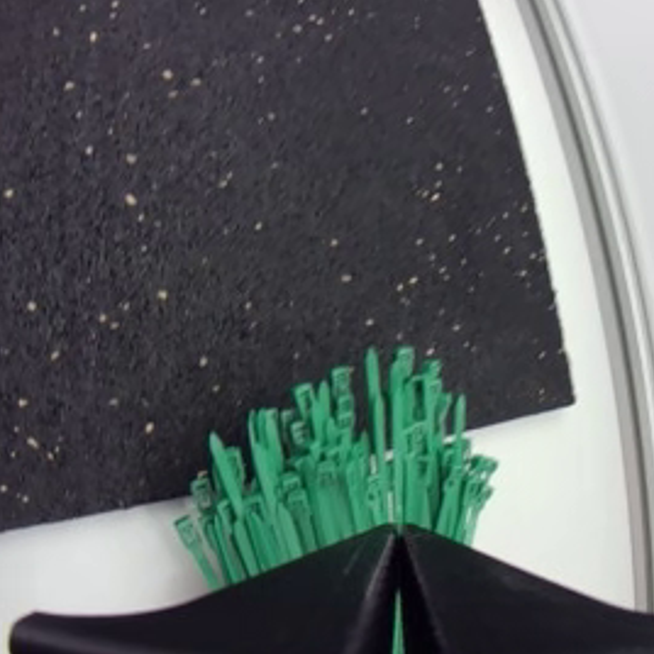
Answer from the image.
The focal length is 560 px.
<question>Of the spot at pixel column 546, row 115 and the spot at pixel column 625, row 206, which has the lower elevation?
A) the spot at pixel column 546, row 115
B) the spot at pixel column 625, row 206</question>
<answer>A</answer>
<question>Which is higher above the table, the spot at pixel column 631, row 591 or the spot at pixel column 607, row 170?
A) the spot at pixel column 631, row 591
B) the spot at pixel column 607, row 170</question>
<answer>B</answer>
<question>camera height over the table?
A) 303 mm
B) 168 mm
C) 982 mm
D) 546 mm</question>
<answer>A</answer>
